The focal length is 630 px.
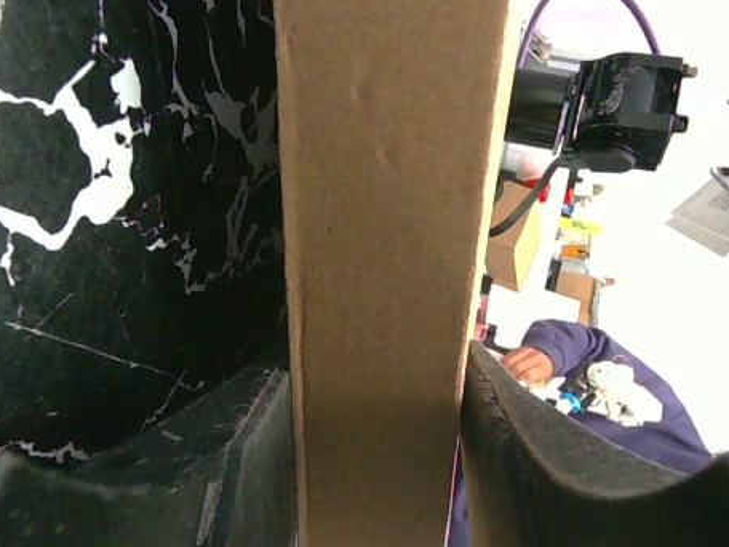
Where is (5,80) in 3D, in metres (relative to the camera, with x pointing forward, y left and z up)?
(0.074, 0.042, 0.023)

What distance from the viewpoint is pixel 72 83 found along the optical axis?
3.32 inches

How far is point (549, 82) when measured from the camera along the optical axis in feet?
1.643

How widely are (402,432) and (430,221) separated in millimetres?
42

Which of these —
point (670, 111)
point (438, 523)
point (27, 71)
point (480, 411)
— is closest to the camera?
point (27, 71)

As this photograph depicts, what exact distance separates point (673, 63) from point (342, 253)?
1.528ft

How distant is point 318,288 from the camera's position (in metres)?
0.097

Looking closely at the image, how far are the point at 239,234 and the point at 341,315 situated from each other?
2.02 inches

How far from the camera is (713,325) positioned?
263.8cm

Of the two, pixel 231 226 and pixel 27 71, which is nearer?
pixel 27 71

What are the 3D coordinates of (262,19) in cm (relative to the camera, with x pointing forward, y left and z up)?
(13.0, 2.1, 5.2)

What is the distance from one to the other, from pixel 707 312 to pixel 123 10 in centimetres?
299.3

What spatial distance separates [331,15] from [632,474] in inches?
2.56

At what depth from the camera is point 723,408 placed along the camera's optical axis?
100.11 inches

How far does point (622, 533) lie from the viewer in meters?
0.045

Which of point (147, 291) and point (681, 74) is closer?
point (147, 291)

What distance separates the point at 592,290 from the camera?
8.689 ft

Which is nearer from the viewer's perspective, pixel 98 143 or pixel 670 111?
pixel 98 143

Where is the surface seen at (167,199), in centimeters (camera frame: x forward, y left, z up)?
(11.2, 3.5, 1.3)

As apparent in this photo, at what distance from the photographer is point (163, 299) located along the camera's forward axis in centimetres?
11.9

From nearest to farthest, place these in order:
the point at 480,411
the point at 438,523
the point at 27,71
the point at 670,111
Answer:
the point at 27,71, the point at 480,411, the point at 438,523, the point at 670,111

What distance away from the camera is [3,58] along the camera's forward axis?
7.3 centimetres

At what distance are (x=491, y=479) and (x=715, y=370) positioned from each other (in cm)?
293.4
